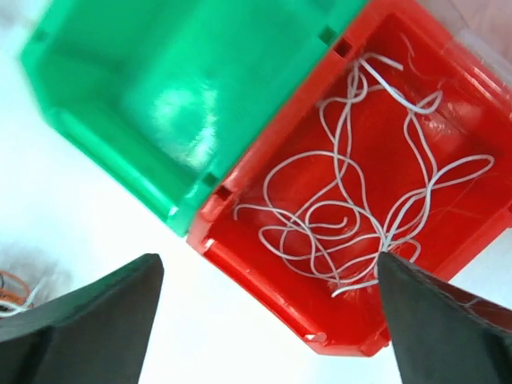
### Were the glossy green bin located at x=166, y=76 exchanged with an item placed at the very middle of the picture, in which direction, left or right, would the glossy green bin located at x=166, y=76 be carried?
Right

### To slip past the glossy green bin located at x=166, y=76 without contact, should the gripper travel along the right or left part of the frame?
Right

